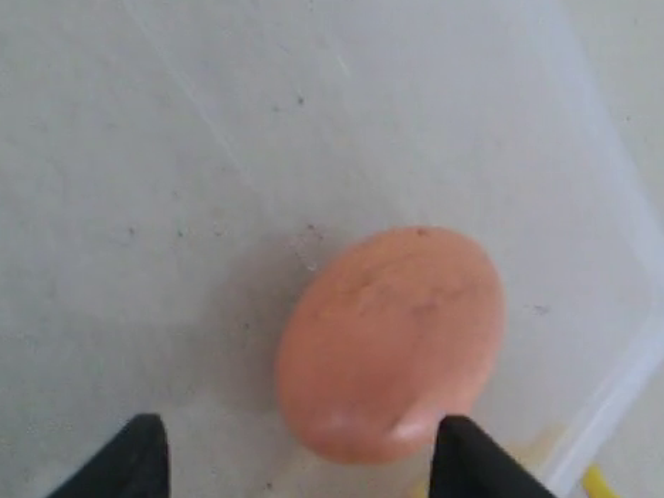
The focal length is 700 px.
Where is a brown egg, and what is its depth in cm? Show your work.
Position in the image: (390, 342)
Opposite edges: (287, 423), (492, 267)
Span in pixels = √((492 − 287)² + (423 − 267)²) = 258 px
Real span ≈ 5.5 cm
Depth = focal length × real span / span in pixels = 700 × 5.5 / 258 = 14.9 cm
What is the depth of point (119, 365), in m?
0.152
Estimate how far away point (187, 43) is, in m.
0.158
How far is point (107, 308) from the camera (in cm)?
15.1
